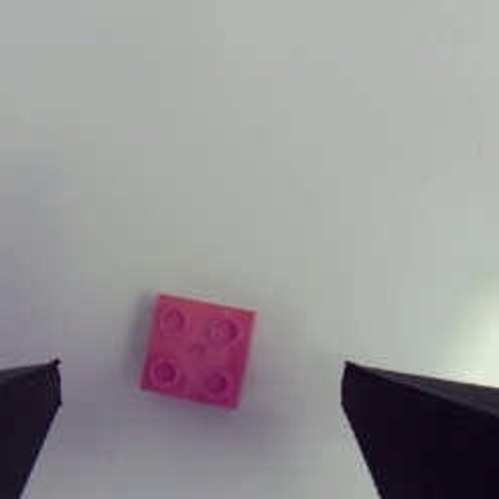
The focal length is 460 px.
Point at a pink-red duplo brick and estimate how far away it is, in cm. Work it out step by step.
Position in the image: (197, 349)
Endpoints: (149, 342), (247, 361)
Apparent size = √((247 - 149)² + (361 - 342)²) = 100 px
Real size ≈ 3.0 cm
Distance from the camera = focal length · real size / apparent size = 460 · 3.0 / 100 = 13.8 cm
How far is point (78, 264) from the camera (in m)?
0.171
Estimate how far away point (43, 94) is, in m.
0.186
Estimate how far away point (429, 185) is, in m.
0.157
